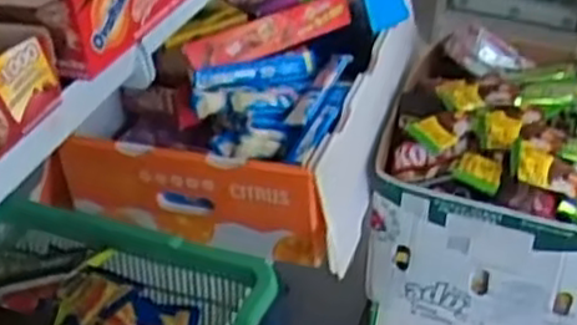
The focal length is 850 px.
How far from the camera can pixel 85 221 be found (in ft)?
2.727

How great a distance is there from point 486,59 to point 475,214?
0.285m

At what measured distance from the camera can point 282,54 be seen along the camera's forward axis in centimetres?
106.1

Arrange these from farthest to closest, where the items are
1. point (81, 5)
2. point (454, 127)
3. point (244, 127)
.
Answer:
point (454, 127) → point (244, 127) → point (81, 5)

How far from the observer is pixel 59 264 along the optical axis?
0.786 meters

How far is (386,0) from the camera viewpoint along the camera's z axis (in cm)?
118.5

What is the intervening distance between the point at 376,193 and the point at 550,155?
213mm

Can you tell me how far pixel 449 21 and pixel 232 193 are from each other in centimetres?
165.0

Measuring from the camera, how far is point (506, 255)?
98.0cm

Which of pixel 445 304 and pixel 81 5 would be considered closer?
pixel 81 5

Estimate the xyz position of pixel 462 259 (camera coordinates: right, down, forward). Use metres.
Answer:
(0.209, 0.117, 1.006)

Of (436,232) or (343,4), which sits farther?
(343,4)

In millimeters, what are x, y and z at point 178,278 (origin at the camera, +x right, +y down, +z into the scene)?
(-105, 111, 822)

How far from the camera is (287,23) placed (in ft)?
3.407

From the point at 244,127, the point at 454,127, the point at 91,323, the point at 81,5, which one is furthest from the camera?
the point at 454,127

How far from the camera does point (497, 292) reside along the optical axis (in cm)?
102.0

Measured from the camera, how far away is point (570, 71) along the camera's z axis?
45.18 inches

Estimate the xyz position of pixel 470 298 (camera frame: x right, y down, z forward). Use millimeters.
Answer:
(225, 169, 1040)

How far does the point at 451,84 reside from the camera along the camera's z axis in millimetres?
1130

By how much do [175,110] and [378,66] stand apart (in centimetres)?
28.6

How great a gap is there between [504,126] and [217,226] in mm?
375

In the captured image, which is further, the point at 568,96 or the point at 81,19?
the point at 568,96

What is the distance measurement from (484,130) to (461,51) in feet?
0.571
